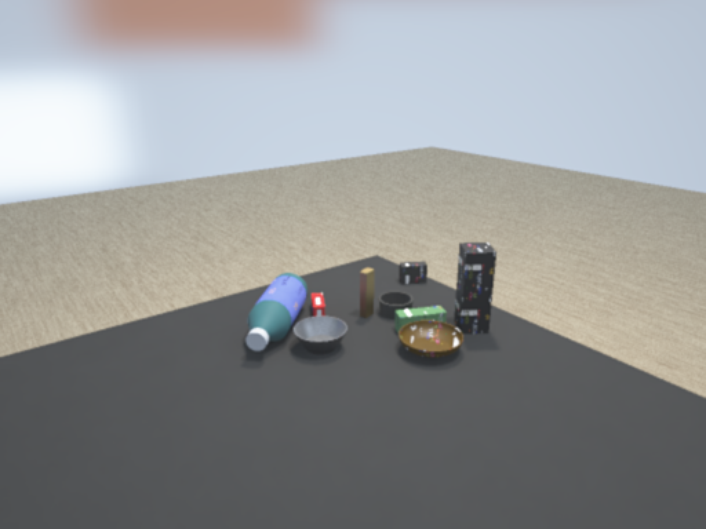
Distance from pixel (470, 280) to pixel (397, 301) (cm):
16.7
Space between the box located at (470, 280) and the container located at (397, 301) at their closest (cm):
7.2
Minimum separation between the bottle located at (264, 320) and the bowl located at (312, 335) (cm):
1.0
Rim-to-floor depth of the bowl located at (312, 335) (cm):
2.6
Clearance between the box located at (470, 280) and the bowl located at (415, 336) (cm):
2.4
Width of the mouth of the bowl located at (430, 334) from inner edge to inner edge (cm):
9.3
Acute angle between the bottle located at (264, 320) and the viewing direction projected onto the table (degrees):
9
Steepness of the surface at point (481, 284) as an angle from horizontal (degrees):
90
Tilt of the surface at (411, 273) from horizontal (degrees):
89
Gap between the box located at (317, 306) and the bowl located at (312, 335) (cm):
5.2
